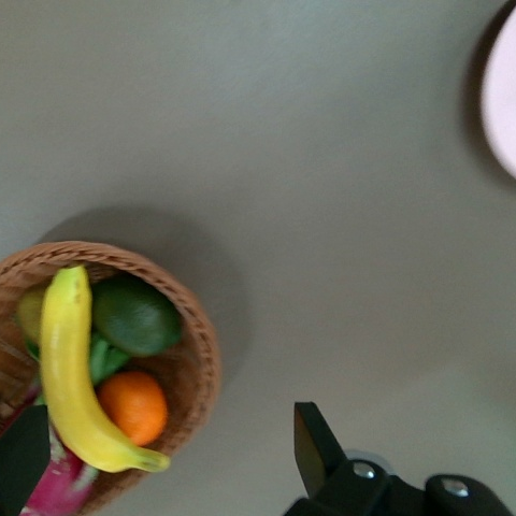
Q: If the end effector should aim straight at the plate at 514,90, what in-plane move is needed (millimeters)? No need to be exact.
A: 285 millimetres to the right / 182 millimetres up
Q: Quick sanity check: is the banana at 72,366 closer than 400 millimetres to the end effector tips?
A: yes
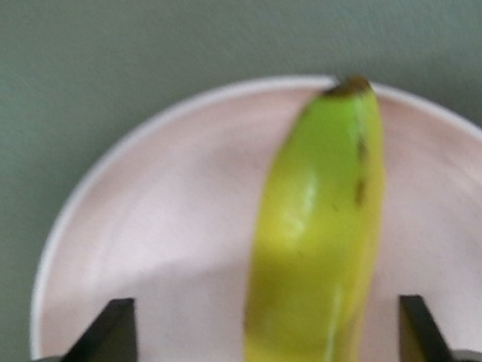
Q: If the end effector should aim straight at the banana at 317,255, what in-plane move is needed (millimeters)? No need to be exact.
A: 16 millimetres to the right / 25 millimetres up
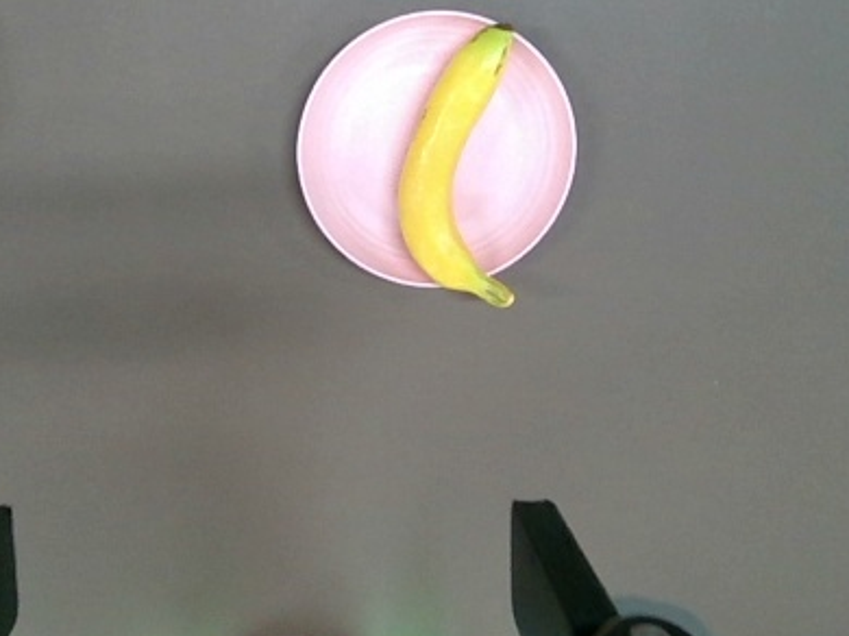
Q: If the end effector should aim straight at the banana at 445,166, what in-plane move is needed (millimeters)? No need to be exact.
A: 104 millimetres to the right / 40 millimetres up
